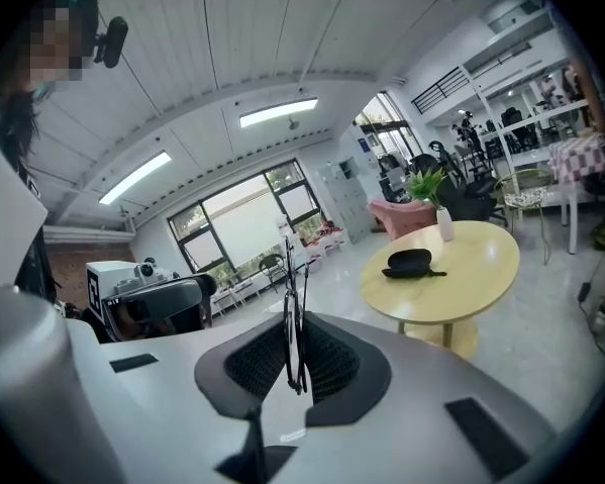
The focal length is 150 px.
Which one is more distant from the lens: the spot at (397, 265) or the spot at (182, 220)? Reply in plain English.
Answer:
Seen from the camera, of the spot at (397, 265) and the spot at (182, 220) the further one is the spot at (182, 220).
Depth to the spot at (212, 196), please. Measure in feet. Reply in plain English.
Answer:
Along the camera's viewing axis, the spot at (212, 196) is 11 ft out.
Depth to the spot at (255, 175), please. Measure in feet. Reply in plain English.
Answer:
In camera coordinates, the spot at (255, 175) has a depth of 12 ft.
